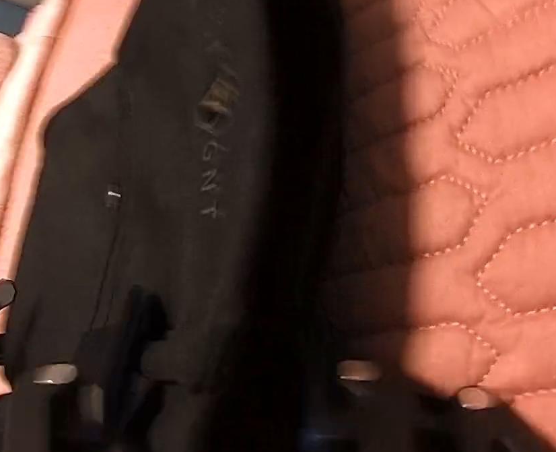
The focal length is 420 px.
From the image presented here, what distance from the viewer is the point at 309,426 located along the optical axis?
7.3cm

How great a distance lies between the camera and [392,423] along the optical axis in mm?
71

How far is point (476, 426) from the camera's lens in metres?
0.070

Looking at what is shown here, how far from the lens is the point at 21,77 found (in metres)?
0.768

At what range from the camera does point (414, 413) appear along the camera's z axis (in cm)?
7.3

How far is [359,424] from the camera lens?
0.072 m

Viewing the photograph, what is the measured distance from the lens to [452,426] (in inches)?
2.83

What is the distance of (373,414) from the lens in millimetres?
74

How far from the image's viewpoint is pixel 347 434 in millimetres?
71
